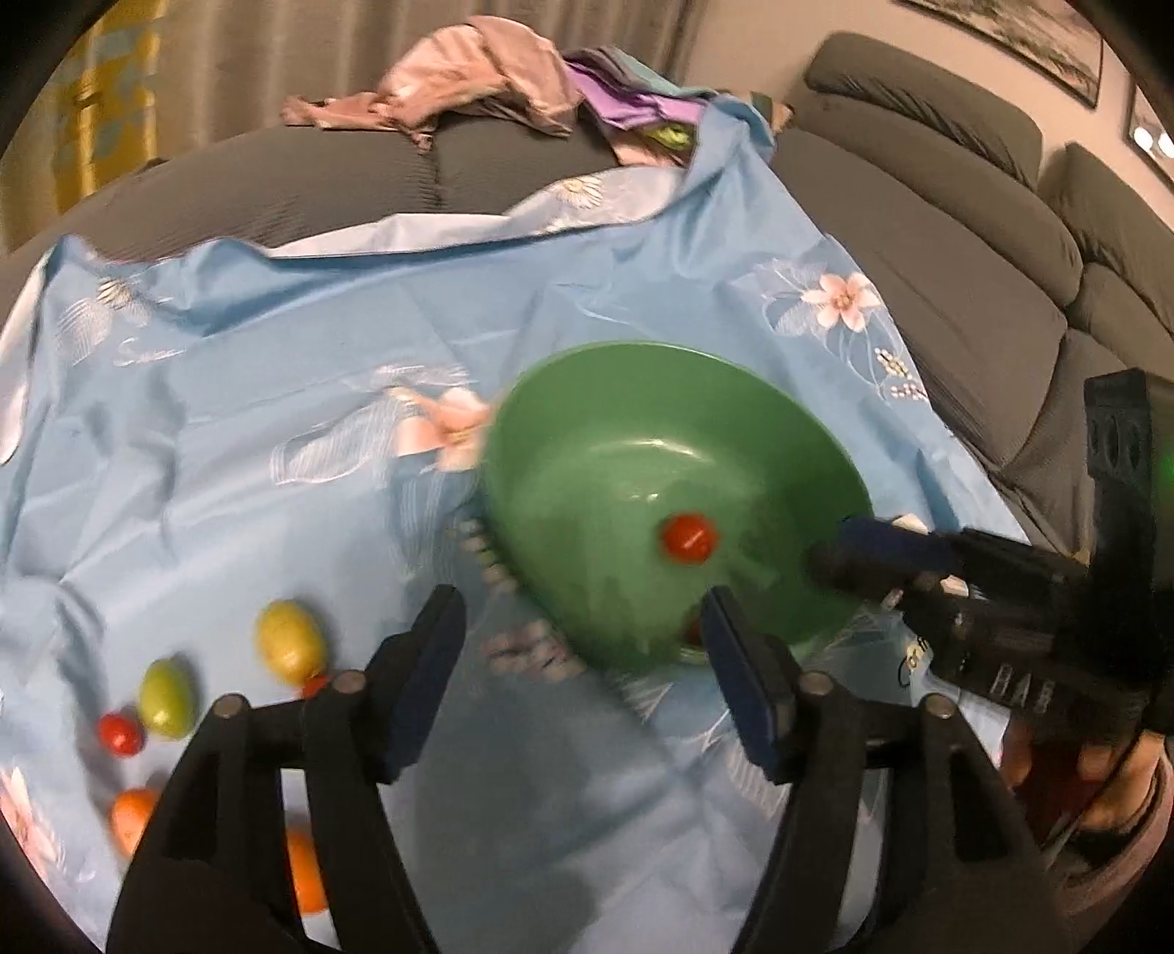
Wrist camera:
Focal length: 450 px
**In a camera frame with z pointing forward, is the z-offset from the yellow fruit at column 291, row 643 to the small red fruit at column 687, row 534 positive or negative?
A) positive
B) negative**
A)

**If the photo is rotated 180 degrees, on which side of the small red fruit at column 687, row 534 does the yellow fruit at column 291, row 643 appear, right or left?
A) right
B) left**
A)

**Suppose the camera were aimed squarely at the small red fruit at column 687, row 534. Which way, right or left, should it pan to center the yellow fruit at column 291, row 643?
A) right
B) left**
B)

**Suppose someone stood far beyond both objects, looking straight back toward the camera. Which would be nearer to them, the yellow fruit at column 291, row 643 or the small red fruit at column 687, row 534?
A) the small red fruit
B) the yellow fruit**
A)

